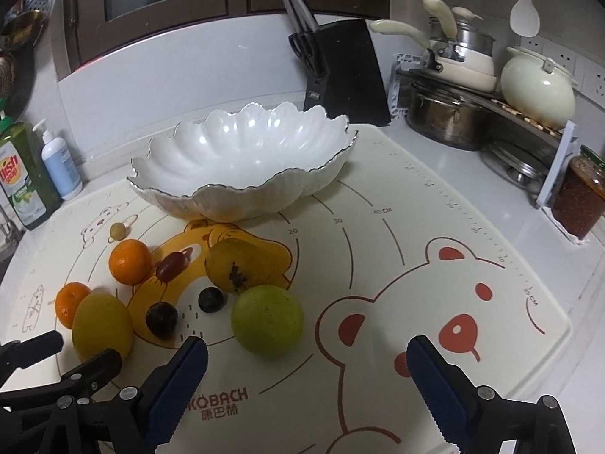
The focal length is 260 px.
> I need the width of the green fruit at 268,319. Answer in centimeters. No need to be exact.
5 centimeters.
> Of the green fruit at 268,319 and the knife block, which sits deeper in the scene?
The knife block.
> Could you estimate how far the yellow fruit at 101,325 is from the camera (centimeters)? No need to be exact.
14 centimeters.
